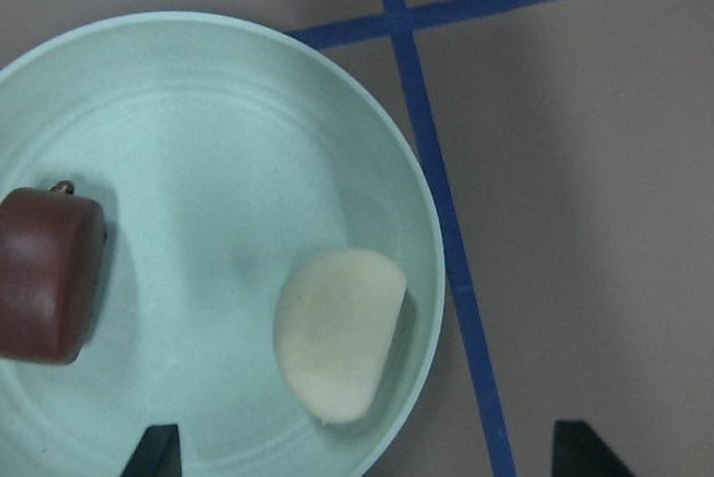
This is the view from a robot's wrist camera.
### whats the distance to the plate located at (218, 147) from the gripper fingers
[centimeters]
Approx. 13.5 cm

### fingers to the white bun how far
[centimeters]
Approx. 6.0 cm

